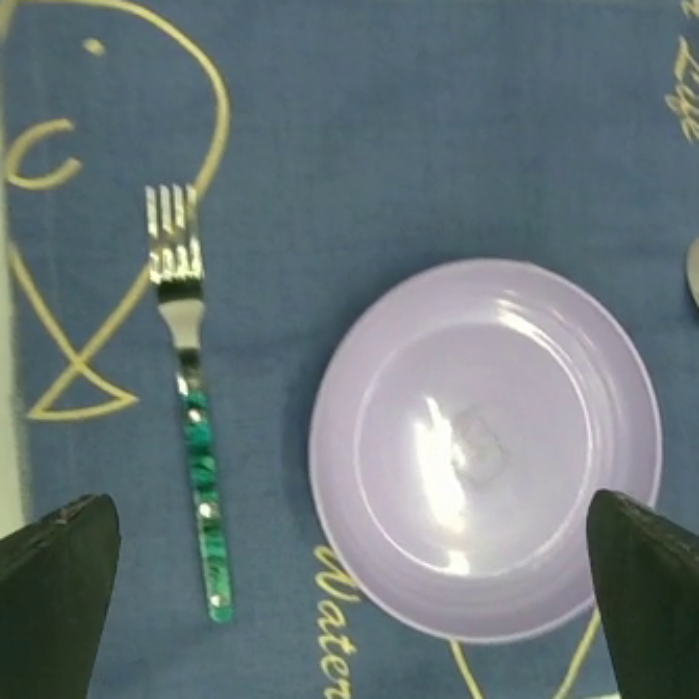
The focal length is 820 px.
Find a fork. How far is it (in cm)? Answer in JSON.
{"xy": [174, 209], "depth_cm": 40.3}
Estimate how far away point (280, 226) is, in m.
0.419
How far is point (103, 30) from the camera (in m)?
0.394
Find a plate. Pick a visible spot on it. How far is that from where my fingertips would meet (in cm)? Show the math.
Where the fingertips would meet: at (349, 513), depth ≈ 14.9 cm
Plate: at (485, 397), depth ≈ 44.7 cm
Ahead = object depth - fingertip depth = 44.7 - 14.9 = 29.8 cm
Right of the fingertips ≈ 7.6 cm
Down from the fingertips ≈ -2.5 cm
Straight-line distance = sqrt(ahead^2 + right^2 + down^2) = sqrt(29.8^2 + 7.6^2 + (-2.5)^2) = 30.9 cm
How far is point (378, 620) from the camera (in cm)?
43.3
